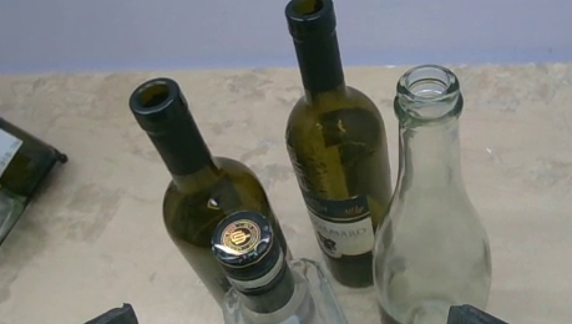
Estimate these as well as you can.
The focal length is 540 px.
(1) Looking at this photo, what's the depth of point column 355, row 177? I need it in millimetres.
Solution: Roughly 395mm.
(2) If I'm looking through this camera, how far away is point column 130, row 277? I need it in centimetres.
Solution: Roughly 58.2cm.
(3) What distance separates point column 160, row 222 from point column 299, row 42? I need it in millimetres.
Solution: Roughly 357mm.
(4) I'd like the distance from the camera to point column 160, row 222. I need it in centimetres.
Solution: Roughly 62.2cm.
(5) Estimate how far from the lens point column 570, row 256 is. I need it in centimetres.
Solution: Roughly 49.2cm.
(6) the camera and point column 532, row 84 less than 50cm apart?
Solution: No.
